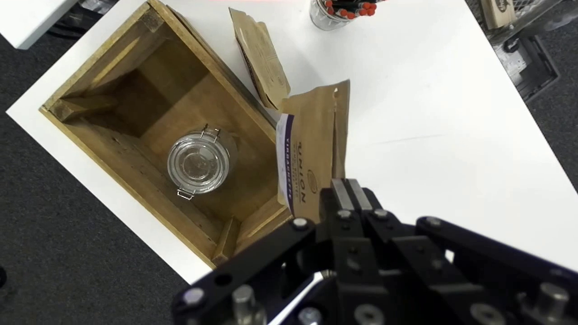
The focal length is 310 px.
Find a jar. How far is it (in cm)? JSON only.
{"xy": [201, 160], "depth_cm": 48.1}
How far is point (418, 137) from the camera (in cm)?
58.9
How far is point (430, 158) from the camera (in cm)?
60.0
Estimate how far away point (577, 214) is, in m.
0.641
